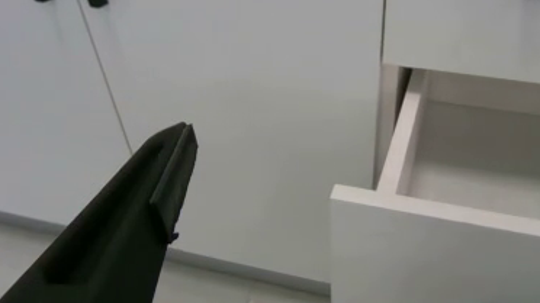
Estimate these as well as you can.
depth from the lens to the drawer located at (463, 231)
0.330 m
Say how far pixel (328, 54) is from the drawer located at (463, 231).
0.286 m
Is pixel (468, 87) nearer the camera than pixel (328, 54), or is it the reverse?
pixel (328, 54)
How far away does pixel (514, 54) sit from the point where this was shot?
0.469 m
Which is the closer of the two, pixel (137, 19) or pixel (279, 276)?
pixel (137, 19)
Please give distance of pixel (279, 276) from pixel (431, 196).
0.377 m
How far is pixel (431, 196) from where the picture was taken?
0.597 m
